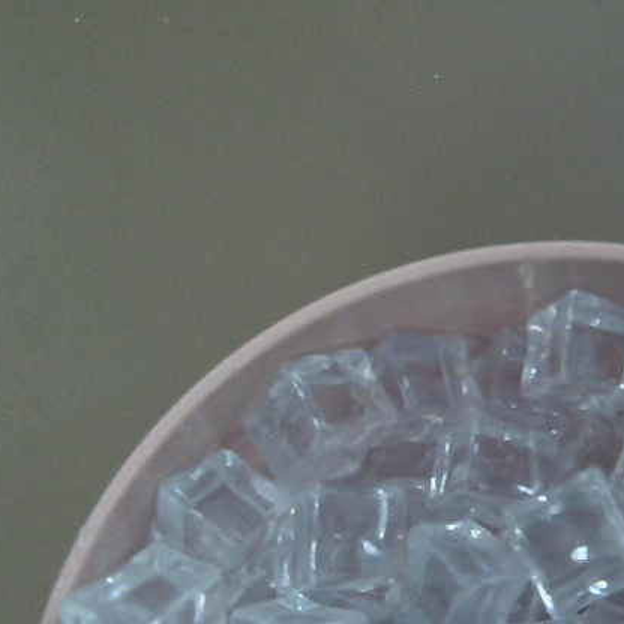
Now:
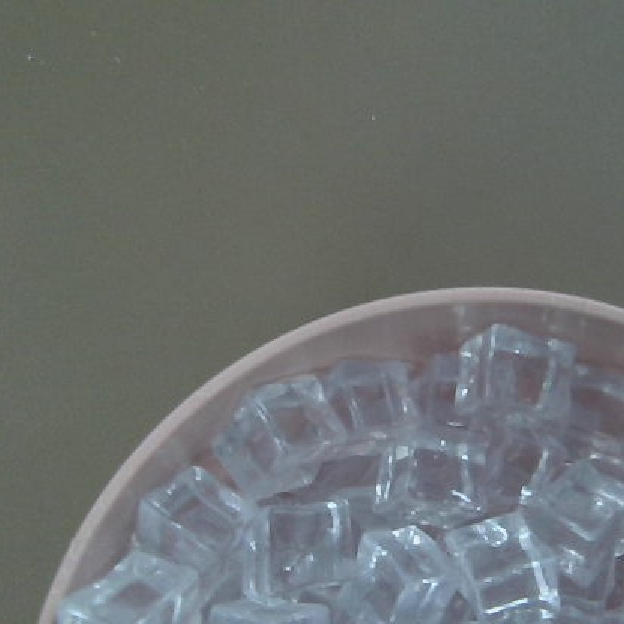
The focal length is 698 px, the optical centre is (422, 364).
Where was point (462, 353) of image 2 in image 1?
[532, 327]
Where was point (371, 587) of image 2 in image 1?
[421, 590]
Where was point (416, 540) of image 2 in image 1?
[474, 535]
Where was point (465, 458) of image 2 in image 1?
[534, 448]
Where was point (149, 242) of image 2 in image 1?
[193, 211]
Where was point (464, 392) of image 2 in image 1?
[533, 371]
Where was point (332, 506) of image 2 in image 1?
[378, 494]
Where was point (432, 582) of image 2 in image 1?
[493, 585]
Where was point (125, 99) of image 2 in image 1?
[171, 60]
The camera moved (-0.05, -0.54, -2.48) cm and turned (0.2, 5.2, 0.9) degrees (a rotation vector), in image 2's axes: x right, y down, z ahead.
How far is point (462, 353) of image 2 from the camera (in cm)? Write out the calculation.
In image 1: (532, 327)
Lens distortion: small
Corrected for the turn = (532, 327) rotated by (-0.2, -5.2, -0.9) degrees = (467, 329)
Parallax in y = 329 − 353 = -24 px
Pixels from centre = 329 − 364 = -35 px
Depth = (focal length × move down − pixels from centre × move ahead) / parallax = (698 × (-0.54) − (-35) × (-2.48)) / (-24) = (-376.92 − 86.8) / (-24) = -463.72 / (-24) = 19.3 cm
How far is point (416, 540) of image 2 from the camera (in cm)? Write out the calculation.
In image 1: (474, 535)
Lens distortion: small
Corrected for the turn = (474, 535) rotated by (-0.2, -5.2, -0.9) degrees = (413, 537)
Parallax in x = 413 − 416 = -3 px, too small to triangulate
Depth by eye ≈ 17.8 cm
